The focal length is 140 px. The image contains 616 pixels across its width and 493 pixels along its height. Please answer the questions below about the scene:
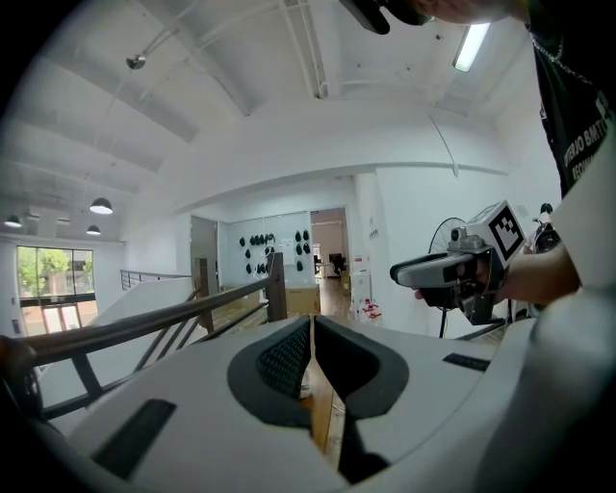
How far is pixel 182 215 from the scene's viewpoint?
99.74 inches

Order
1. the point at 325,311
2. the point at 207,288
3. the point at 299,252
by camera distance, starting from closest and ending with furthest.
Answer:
the point at 207,288
the point at 325,311
the point at 299,252

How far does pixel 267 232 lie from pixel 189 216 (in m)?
1.92

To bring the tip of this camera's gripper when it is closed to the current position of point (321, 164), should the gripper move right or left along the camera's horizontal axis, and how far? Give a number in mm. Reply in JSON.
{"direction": "right", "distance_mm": 131}

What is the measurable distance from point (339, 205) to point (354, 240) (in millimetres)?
901

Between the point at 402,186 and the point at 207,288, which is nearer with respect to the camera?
the point at 402,186

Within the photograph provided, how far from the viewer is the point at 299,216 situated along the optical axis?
3557 millimetres

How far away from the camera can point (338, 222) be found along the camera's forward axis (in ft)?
21.41

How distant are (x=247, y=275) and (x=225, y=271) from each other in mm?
678

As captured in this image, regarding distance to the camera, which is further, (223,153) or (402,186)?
(223,153)

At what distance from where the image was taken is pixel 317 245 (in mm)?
6664

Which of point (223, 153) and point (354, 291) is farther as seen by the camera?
point (354, 291)

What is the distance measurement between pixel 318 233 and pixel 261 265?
3.61m

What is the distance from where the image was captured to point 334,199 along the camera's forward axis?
3388mm

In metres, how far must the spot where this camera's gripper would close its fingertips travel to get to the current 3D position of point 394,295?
1.57

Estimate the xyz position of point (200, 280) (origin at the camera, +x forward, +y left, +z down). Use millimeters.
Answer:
(1897, 1666, 544)

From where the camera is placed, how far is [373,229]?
75.58 inches

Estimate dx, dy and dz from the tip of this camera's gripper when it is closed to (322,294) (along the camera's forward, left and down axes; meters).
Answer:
(4.212, -0.408, 1.450)

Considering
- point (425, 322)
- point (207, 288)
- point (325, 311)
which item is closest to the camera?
point (425, 322)

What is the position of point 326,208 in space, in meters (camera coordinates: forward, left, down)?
(3.415, -0.418, -0.886)

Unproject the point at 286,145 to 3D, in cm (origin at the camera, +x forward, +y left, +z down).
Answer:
(159.1, 28.6, -123.6)

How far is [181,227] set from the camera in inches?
99.27

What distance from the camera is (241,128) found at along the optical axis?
1.78 metres

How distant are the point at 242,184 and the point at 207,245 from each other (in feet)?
8.19

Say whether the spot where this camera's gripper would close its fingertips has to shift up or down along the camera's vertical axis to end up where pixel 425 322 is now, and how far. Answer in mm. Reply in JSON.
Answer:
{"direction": "down", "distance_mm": 786}

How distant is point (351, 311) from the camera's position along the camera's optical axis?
275.0 cm

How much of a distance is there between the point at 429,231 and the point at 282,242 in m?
3.02
